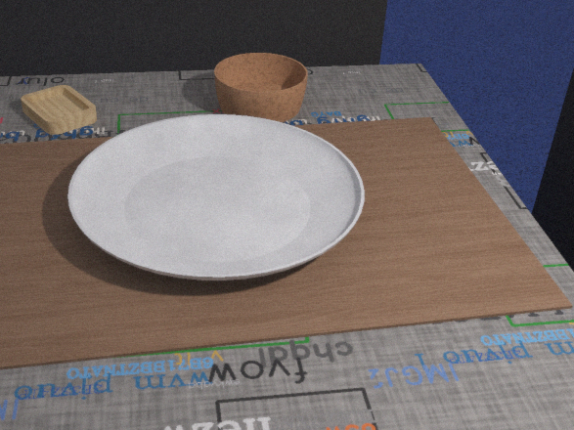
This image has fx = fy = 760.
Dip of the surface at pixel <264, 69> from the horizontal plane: 82 degrees
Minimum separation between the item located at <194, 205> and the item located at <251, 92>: 0.025 meters
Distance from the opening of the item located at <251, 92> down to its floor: 0.035 meters
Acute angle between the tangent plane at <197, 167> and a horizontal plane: 0 degrees
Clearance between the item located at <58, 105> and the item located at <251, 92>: 0.133 meters
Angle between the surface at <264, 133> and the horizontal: 31 degrees
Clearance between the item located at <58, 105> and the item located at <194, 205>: 0.082 meters
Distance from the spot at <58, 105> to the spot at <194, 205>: 0.250 meters
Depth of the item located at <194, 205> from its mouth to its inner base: 0.023 meters
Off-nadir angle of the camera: 55 degrees
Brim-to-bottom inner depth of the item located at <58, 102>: 0.008 meters
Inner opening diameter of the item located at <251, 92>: 0.099 meters
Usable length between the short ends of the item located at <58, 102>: 0.064 meters
